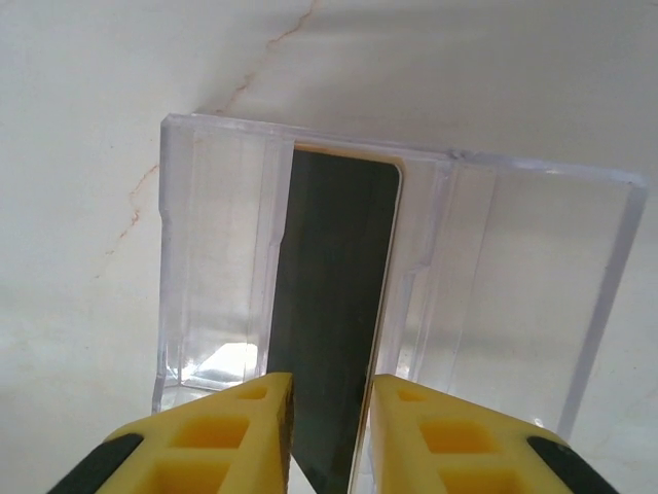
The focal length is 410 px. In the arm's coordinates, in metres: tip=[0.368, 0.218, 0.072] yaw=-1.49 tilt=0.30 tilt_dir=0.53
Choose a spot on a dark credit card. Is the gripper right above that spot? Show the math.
Dark credit card: pixel (334, 268)
Going straight down, the gripper lands at: (340, 361)
Offset right in the picture ≈ -0.002 m
Offset up in the picture ≈ 0.024 m
Picture right, in the arm's axes = (cos(yaw), sin(yaw)) = (cos(-1.49), sin(-1.49)) = (0.081, -0.997)
Picture up, in the arm's axes = (-sin(yaw), cos(yaw)) = (0.997, 0.081)
Move = offset right × picture right + offset up × picture up = -0.002 × (0.081, -0.997) + 0.024 × (0.997, 0.081) = (0.024, 0.004) m
Goal = tip + move = (0.368, 0.218) + (0.024, 0.004) = (0.392, 0.222) m
Length of the move = √(0.024² + 0.004²) = 0.024 m
Lined up (within 0.02 m)? 0.024 ≥ 0.02, so no
